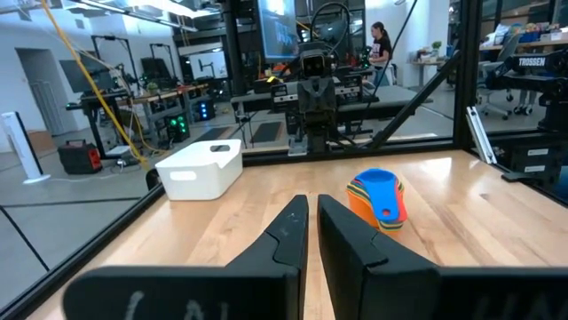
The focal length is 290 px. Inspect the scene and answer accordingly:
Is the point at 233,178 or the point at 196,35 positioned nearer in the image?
the point at 233,178

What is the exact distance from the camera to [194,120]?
4920 mm

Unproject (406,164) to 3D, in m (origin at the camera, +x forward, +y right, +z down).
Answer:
(0.675, 0.281, 0.005)

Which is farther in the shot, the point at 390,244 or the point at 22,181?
the point at 22,181

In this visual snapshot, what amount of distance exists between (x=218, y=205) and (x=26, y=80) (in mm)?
5505

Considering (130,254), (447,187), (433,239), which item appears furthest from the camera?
(447,187)

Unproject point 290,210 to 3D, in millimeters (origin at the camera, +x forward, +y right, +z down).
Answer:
(93, 1, 15)

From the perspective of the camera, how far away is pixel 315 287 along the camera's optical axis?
0.339 m

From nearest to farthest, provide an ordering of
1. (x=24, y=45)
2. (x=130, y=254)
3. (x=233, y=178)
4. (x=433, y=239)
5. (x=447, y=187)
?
1. (x=433, y=239)
2. (x=130, y=254)
3. (x=447, y=187)
4. (x=233, y=178)
5. (x=24, y=45)

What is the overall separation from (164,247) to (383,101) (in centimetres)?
93.5

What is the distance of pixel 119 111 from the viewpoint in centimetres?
393.2

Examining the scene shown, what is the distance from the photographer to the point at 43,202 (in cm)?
286.2

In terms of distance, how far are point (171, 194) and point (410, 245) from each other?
0.471m

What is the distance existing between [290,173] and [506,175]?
0.440m

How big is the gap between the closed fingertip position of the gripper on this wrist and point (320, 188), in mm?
491

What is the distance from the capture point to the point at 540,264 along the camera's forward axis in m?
0.329

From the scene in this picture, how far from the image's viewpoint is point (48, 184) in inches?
132.75

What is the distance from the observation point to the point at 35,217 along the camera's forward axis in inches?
102.13

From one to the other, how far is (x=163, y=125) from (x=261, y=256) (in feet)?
15.772

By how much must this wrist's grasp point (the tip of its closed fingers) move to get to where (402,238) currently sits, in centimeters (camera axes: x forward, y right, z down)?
(29.7, 15.5, 8.8)

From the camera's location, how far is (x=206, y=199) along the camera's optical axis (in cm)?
60.5

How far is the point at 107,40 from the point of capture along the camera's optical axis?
175.39 inches

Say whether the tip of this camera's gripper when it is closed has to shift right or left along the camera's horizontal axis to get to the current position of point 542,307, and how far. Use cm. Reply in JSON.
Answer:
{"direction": "right", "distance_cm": 2.3}

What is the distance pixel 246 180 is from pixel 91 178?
11.792 feet

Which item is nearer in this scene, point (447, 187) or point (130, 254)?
point (130, 254)

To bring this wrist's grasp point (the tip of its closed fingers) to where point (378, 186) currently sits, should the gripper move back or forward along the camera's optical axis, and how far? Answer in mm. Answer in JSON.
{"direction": "forward", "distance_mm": 305}

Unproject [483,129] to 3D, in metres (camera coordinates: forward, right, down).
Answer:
(0.653, 0.451, -0.077)
